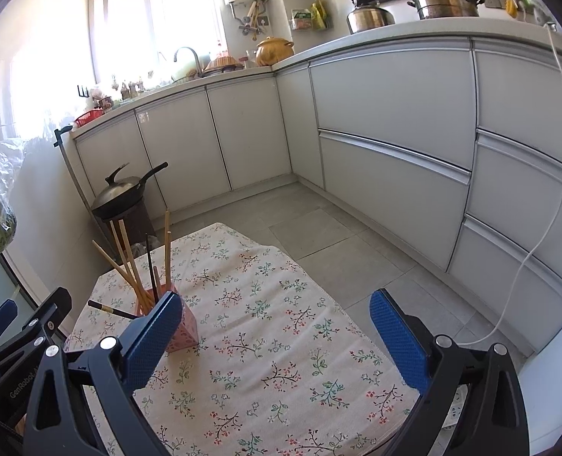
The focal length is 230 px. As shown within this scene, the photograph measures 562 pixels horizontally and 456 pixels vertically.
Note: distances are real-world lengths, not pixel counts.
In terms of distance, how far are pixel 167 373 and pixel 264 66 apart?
1.390 m

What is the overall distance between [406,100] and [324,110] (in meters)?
0.444

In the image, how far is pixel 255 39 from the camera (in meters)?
1.392

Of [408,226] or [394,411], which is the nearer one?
[394,411]

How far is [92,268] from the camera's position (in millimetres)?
817

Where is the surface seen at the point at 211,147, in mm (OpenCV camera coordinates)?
(-386, -447, 1205)

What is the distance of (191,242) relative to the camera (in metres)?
0.617

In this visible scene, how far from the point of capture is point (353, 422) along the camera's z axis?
208 millimetres

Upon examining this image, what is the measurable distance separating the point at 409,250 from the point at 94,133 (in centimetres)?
158.5

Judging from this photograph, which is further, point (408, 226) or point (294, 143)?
point (294, 143)

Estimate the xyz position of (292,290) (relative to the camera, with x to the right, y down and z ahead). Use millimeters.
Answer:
(22, 118, 429)

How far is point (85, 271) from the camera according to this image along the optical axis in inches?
29.45

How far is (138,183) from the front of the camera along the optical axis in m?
0.895

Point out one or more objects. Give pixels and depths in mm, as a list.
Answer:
- desk (281, 357): 317 mm
- holder (186, 329): 328 mm

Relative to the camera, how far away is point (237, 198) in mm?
1424

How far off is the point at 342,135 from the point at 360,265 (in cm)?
50.3

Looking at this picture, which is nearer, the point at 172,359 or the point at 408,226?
the point at 172,359

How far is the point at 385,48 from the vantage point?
463 millimetres
